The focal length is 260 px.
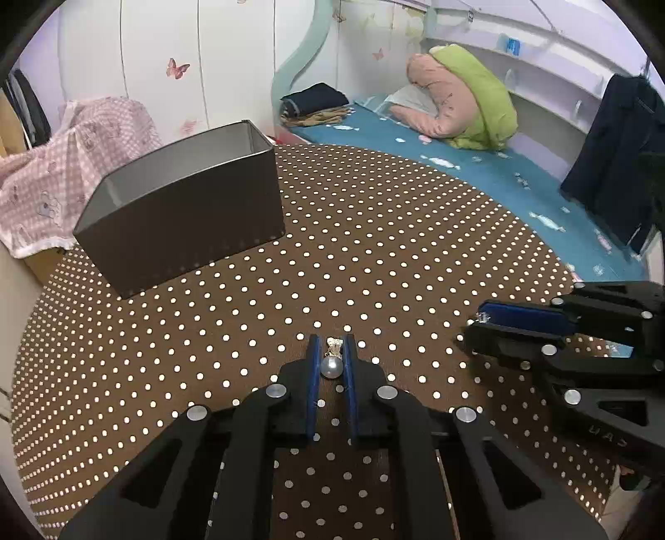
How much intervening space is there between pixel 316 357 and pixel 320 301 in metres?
0.052

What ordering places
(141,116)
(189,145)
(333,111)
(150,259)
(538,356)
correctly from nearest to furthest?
1. (538,356)
2. (150,259)
3. (189,145)
4. (141,116)
5. (333,111)

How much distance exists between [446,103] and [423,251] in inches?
49.57

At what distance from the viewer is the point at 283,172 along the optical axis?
25.4 centimetres

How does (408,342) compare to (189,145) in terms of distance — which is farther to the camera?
(189,145)

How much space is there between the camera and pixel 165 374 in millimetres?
117

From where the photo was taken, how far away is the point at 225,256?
17.4 cm

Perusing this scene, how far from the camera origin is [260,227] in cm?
17.2

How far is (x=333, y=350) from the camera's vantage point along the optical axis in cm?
13.0

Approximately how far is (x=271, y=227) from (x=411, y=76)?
1542 millimetres

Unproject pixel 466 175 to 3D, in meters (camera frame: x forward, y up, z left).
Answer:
(0.875, 0.416, -0.530)

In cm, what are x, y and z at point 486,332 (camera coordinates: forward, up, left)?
(11.2, -2.7, -7.7)

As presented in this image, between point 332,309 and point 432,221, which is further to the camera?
point 432,221

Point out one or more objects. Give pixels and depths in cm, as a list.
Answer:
- brown dotted tablecloth (374, 233): 19.2 cm
- open dark grey box (183, 220): 13.7 cm
- pearl earring (331, 368): 11.9 cm

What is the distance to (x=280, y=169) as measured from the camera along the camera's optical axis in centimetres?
25.8

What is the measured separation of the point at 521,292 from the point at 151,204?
0.839ft

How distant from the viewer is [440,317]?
14.5cm

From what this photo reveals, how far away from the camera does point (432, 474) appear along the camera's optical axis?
4.3 centimetres
